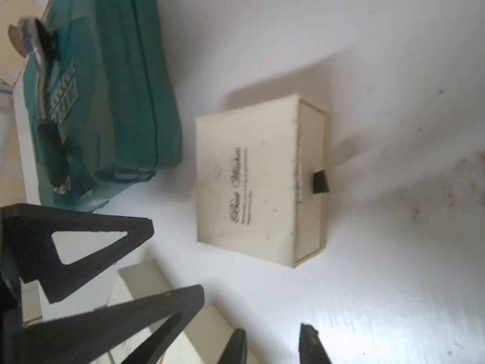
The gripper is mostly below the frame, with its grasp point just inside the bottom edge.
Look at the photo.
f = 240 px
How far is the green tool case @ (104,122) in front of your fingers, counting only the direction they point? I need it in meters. Close to 0.129 m.
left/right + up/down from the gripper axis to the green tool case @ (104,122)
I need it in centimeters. You'd move 12.5 cm left and 6.0 cm up.
